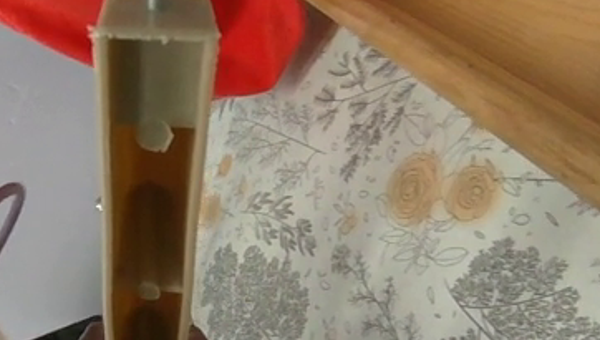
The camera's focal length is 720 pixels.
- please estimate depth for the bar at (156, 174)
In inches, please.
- 3.2 inches
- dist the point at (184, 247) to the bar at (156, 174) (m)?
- 0.011 metres
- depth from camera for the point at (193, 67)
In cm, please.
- 7.5 centimetres
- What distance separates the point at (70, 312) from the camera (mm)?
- 787 millimetres
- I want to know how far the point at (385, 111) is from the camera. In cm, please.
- 42.7 centimetres
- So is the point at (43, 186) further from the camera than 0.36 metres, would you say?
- yes
